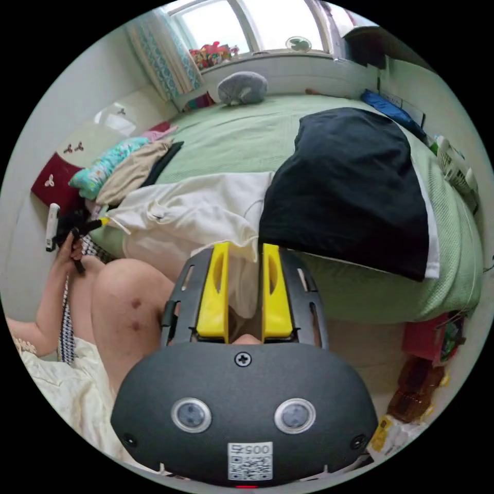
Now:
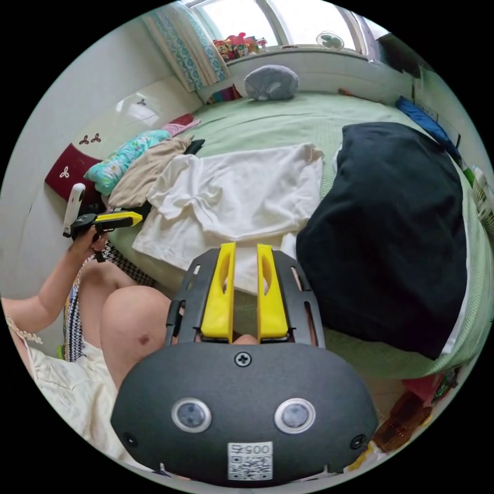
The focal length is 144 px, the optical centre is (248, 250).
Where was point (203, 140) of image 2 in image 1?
[182, 142]
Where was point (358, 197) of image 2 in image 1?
[304, 156]
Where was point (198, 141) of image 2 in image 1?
[178, 143]
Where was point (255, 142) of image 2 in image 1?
[228, 139]
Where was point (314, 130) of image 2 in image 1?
[279, 125]
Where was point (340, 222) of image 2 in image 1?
[293, 173]
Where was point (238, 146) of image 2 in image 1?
[214, 143]
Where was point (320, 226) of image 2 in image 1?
[279, 179]
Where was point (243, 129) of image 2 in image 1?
[217, 130]
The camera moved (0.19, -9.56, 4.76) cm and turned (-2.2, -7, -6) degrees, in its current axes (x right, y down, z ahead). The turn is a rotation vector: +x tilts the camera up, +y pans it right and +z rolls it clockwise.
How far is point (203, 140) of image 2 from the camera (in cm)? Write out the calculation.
Match in image 1: (182, 142)
Lens distortion: too large to triangulate
Depth by eye ≈ 53.0 cm
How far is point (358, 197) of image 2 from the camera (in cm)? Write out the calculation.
Match in image 1: (304, 156)
Lens distortion: too large to triangulate
Depth by eye ≈ 14.5 cm
